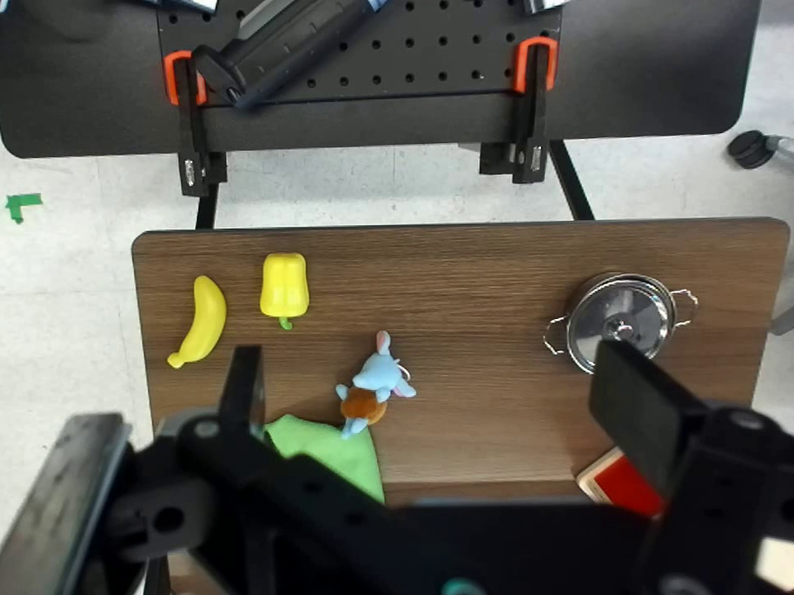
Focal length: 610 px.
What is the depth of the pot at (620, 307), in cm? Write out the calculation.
Real span ≈ 10.6 cm
Edge pixels: (575, 364), (658, 281)
Span in pixels = √((658 - 575)² + (364 - 281)²) = 117 px
Depth = focal length · real span / span in pixels = 610 · 10.6 / 117 = 55.3 cm
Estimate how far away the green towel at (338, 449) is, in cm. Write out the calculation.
Real span ≈ 12.2 cm
Edge pixels: (276, 419), (378, 469)
Span in pixels = √((378 - 276)² + (469 - 419)²) = 114 px
Depth = focal length · real span / span in pixels = 610 · 12.2 / 114 = 65.3 cm
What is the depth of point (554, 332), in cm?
60.5
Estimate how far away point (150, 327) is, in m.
0.601
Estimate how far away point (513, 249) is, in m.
0.573
